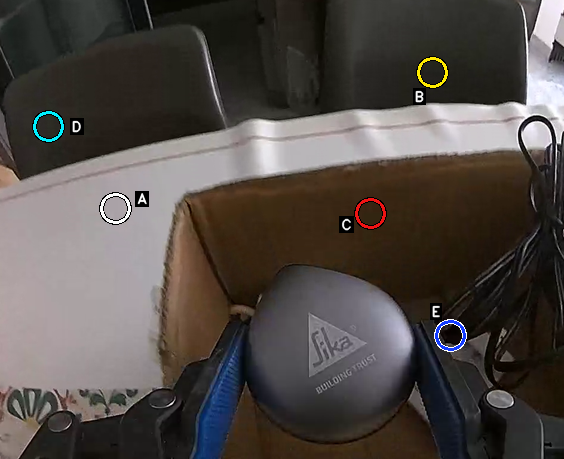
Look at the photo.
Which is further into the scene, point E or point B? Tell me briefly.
Probably point B.
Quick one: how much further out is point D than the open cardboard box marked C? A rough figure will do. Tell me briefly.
281 millimeters.
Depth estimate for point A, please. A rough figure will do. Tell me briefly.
Close to 386 millimeters.
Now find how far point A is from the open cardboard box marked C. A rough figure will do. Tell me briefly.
Roughly 312 millimeters in a straight line.
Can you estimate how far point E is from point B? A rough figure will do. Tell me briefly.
I'd say 572 millimeters.
